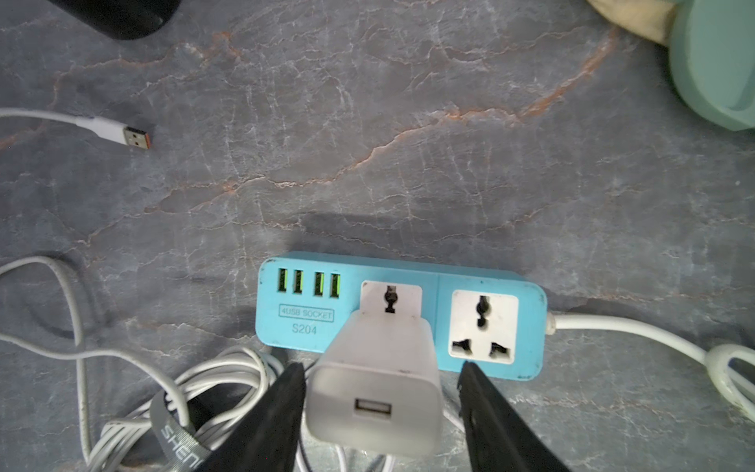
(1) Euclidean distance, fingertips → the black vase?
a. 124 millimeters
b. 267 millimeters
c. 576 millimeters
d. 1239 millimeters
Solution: b.
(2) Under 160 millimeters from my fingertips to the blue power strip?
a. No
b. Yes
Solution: b.
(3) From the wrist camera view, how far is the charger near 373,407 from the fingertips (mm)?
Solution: 13 millimeters.
